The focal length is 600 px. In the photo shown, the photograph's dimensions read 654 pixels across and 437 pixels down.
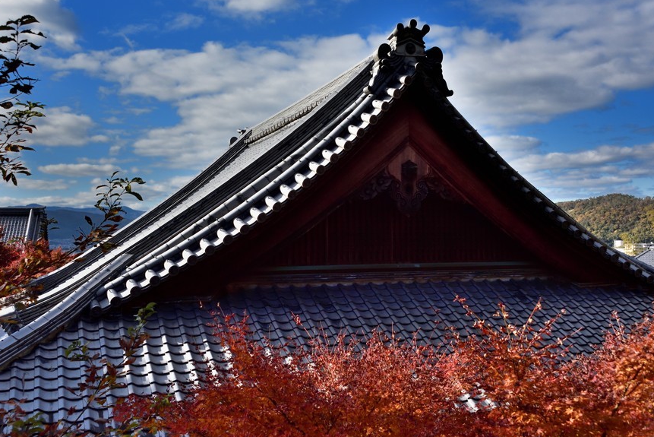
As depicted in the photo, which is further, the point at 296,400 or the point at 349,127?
the point at 349,127

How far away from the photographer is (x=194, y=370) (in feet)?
17.3

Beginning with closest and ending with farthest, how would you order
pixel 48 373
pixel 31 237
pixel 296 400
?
pixel 296 400 → pixel 48 373 → pixel 31 237

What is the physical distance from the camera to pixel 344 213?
761 cm

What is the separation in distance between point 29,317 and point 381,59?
17.7 feet

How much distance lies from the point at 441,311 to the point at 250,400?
3624 mm

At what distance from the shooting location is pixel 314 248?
747 cm

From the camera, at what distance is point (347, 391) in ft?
14.1

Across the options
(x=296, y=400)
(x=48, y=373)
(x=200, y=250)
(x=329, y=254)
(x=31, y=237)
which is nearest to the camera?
(x=296, y=400)

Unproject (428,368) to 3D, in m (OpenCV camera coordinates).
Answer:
(0.79, 1.17, 4.83)

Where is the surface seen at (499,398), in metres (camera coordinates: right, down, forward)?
(1.35, 1.41, 4.89)

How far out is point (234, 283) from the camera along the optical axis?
7.02 meters

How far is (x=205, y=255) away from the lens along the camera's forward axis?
6396mm

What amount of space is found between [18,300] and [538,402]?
12.7 ft

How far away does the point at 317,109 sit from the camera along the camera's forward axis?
9188mm

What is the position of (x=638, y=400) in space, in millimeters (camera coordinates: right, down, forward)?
(2460, 1432, 4965)

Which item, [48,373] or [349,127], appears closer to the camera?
[48,373]

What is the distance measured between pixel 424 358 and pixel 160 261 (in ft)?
9.60

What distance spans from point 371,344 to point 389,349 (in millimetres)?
308

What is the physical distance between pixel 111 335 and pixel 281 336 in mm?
1710

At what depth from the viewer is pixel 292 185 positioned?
22.9 ft

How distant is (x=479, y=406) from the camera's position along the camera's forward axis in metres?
5.37
